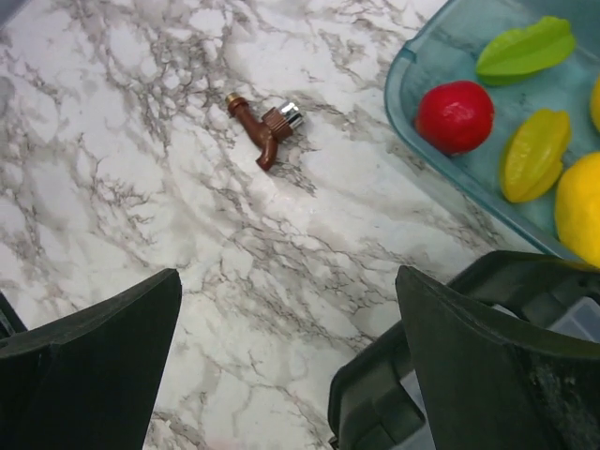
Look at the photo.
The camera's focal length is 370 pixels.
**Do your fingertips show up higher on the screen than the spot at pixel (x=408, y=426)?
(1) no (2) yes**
2

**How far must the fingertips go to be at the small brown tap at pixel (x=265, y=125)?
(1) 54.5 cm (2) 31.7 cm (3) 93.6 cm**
2

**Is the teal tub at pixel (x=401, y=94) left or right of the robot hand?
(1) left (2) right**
2

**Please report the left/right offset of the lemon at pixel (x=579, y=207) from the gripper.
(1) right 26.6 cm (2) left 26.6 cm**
1

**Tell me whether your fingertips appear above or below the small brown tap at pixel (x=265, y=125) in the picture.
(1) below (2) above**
1

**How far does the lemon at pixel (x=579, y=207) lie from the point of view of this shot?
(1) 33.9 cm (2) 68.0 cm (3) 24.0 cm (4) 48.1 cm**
1

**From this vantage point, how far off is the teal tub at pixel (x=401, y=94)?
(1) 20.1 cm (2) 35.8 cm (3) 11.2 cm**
2

